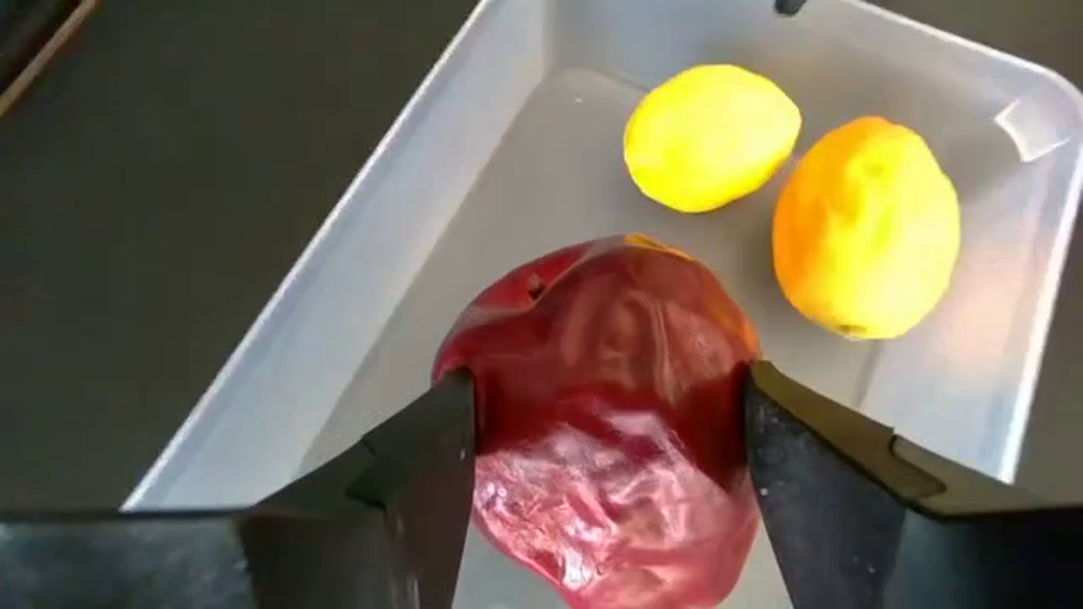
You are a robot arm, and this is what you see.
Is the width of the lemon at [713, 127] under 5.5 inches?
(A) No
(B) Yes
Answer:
B
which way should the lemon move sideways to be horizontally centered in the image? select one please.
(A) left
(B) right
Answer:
A
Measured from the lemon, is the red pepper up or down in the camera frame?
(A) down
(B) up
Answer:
A
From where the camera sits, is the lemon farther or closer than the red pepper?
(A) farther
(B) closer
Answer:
A
